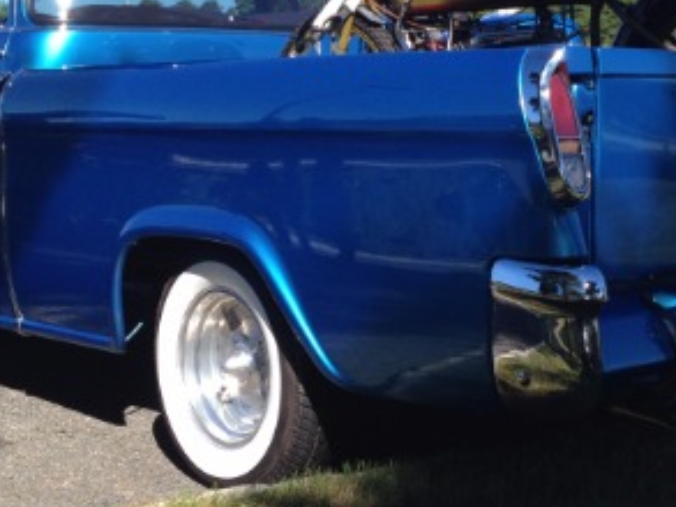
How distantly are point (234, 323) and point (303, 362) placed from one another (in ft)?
1.35

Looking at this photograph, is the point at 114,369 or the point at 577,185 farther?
the point at 114,369

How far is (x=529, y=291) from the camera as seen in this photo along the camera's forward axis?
2968 mm

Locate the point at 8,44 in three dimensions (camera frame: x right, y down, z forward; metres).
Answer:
(-1.27, -0.81, 4.93)

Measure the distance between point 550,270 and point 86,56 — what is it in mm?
2515

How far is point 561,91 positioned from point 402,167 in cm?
45

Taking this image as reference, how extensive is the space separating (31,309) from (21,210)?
0.36 metres

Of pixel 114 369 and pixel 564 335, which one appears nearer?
pixel 564 335

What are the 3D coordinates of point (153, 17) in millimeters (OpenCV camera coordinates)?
(-748, -961, 5156)

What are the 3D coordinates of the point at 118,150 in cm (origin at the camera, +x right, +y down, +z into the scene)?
(-69, -33, 403)

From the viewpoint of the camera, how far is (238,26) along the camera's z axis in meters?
5.41

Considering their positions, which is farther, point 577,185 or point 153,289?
point 153,289

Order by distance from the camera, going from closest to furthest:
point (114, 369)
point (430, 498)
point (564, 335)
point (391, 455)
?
point (564, 335) → point (430, 498) → point (391, 455) → point (114, 369)

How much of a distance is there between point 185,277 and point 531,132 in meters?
1.54

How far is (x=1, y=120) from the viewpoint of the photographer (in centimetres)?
454

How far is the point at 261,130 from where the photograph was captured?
3541 mm

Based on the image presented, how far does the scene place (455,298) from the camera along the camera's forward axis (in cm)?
316

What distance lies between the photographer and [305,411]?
3.81m

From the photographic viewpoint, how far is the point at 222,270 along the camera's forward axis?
390 centimetres

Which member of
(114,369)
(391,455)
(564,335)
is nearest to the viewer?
(564,335)

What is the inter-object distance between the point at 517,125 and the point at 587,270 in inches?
15.5

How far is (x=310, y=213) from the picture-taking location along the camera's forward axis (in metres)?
3.46

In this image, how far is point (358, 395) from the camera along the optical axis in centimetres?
368
